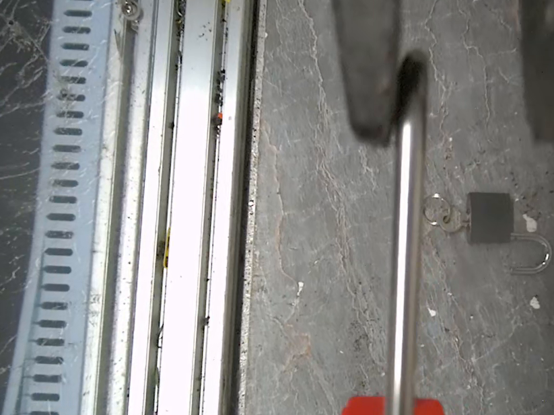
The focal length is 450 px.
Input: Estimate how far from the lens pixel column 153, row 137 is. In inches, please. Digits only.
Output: 13.6
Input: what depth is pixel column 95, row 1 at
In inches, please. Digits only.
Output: 14.5
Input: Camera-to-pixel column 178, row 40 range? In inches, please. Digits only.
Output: 14.3
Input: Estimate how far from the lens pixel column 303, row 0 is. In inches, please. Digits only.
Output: 13.6
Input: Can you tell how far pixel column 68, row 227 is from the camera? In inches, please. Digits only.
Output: 13.5
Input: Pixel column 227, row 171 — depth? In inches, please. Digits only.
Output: 13.1
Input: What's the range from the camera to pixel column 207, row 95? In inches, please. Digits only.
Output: 13.6
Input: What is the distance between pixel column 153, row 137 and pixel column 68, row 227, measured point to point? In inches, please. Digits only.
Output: 3.1
